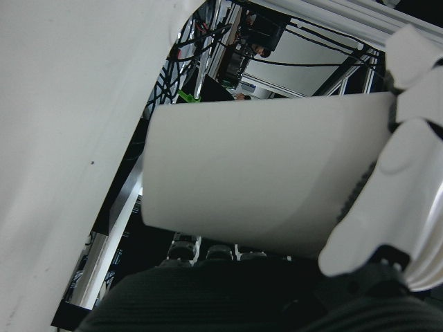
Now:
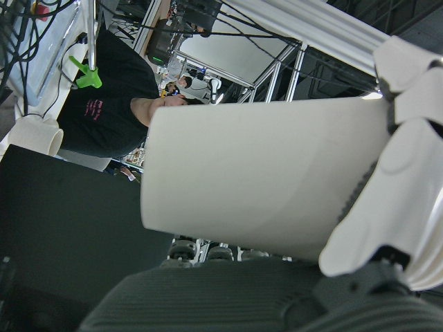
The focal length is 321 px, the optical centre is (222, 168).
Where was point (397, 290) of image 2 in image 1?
on the gripper
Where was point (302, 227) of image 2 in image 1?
moved
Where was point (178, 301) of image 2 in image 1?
on the gripper
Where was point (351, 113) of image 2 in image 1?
moved
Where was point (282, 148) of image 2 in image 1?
moved
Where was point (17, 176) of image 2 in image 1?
hidden
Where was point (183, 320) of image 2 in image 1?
on the gripper
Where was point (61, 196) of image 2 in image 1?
hidden
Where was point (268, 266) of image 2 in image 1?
on the gripper
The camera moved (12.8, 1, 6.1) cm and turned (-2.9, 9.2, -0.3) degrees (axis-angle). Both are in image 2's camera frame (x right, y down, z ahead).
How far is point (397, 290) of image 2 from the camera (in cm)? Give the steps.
Same point in image 1: it moves with the camera, so can't triangulate
Depth ≈ 7.5 cm
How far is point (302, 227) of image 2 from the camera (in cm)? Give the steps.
Same point in image 1: it moved, so can't triangulate
Depth ≈ 11.4 cm
